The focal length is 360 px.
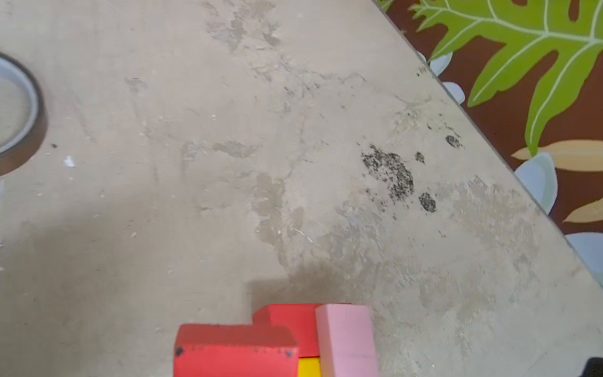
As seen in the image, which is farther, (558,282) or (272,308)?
(558,282)

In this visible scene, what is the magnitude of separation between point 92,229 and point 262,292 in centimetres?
12.1

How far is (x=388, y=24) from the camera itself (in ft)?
1.611

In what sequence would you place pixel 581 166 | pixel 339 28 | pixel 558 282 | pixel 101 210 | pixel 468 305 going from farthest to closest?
pixel 581 166 → pixel 339 28 → pixel 558 282 → pixel 468 305 → pixel 101 210

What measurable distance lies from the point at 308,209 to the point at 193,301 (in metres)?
0.120

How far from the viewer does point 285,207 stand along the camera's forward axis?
0.289 meters

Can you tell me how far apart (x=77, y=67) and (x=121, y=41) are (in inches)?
1.91

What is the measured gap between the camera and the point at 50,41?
0.263 m

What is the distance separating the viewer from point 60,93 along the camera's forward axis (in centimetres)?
24.5

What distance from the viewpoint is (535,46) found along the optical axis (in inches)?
18.78

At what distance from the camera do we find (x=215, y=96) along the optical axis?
31.2 centimetres

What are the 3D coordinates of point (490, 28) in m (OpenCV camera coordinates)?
(0.216, -0.174, 0.503)

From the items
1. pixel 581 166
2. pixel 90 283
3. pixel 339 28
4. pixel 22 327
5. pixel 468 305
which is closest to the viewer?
pixel 22 327

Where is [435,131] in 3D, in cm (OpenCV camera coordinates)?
(13.6, -5.3, 42.5)

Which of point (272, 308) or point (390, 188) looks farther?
point (390, 188)

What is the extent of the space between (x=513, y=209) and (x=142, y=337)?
38.4 centimetres

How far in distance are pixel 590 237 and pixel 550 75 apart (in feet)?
0.597

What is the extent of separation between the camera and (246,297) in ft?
0.780

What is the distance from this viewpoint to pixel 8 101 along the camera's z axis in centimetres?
22.3

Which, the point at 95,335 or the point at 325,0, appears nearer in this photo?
the point at 95,335

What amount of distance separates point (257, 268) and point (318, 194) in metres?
0.088

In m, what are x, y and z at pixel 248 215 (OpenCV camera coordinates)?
(-0.042, 0.020, 0.270)

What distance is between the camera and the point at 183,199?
0.251 meters
